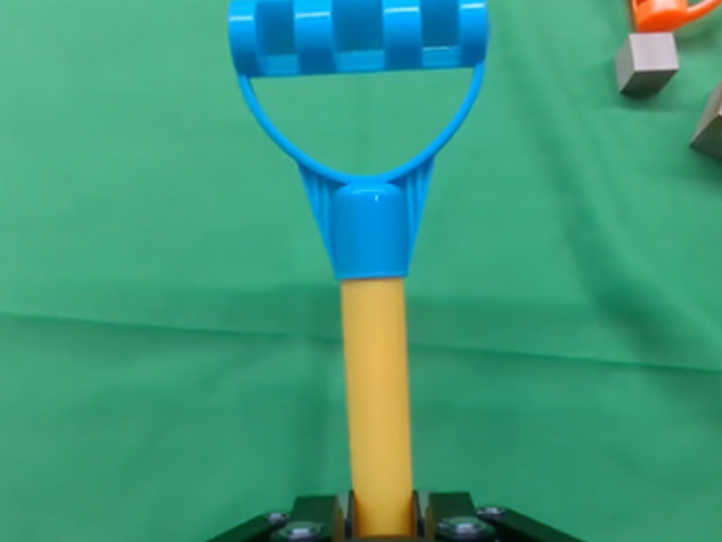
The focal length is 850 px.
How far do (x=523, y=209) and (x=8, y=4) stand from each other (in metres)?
0.24

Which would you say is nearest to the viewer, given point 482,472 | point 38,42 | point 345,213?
point 345,213

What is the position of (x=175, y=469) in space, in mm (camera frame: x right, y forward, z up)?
(-69, 325, -74)

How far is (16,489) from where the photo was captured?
1.051 feet

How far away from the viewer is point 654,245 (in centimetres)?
36.2

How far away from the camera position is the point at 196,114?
37.1 centimetres

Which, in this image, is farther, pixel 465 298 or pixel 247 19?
pixel 465 298

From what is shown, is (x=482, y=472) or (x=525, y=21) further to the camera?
(x=525, y=21)

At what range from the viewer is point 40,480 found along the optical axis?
32.2cm

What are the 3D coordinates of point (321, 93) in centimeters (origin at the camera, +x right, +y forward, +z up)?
(-1.7, 37.6, 7.8)

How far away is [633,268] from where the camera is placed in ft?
1.18

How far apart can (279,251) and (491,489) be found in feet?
0.42

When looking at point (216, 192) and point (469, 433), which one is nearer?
point (469, 433)

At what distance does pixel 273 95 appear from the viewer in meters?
0.38

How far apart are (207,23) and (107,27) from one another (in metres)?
0.04

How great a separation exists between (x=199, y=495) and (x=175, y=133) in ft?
0.49

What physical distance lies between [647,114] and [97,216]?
9.54 inches

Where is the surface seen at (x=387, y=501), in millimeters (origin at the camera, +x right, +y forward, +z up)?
(5, 165, -44)

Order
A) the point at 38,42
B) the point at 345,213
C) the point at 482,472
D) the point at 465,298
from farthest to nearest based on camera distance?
the point at 38,42, the point at 465,298, the point at 482,472, the point at 345,213

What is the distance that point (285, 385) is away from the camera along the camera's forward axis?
13.25 inches

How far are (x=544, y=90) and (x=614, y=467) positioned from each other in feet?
0.55

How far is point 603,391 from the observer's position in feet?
1.12

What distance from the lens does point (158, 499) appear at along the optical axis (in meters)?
0.32
